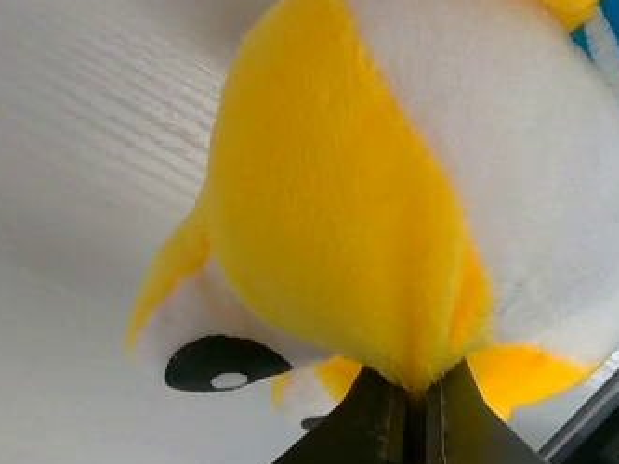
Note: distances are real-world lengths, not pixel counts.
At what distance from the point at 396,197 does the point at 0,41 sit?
0.152 metres

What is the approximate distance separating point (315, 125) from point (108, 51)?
128mm

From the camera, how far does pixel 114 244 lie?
24.9 centimetres

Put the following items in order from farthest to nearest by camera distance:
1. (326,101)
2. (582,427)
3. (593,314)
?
(582,427) > (593,314) > (326,101)

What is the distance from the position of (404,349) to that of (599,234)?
4.1 centimetres

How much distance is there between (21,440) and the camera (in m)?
0.289

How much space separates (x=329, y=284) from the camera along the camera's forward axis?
112 millimetres

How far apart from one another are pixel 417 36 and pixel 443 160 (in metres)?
0.019

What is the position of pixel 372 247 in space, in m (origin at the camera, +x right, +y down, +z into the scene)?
(0.010, 0.002, 0.108)

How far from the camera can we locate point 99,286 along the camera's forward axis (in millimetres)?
257

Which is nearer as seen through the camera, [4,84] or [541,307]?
[541,307]

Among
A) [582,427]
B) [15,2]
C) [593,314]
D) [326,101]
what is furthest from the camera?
[582,427]

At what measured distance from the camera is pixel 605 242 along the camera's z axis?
12.3 cm

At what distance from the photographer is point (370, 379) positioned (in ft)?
0.382

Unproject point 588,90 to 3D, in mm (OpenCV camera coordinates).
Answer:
(47, -24, 118)

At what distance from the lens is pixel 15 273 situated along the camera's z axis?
252 mm

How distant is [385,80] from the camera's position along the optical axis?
106mm

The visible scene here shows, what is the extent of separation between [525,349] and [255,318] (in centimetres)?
5.1

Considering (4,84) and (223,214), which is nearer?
(223,214)

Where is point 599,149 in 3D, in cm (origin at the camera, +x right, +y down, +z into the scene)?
(4.9, -1.4, 11.9)

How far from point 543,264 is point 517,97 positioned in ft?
0.091

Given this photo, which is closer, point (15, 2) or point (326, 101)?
point (326, 101)

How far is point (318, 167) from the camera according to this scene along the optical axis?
4.28 inches
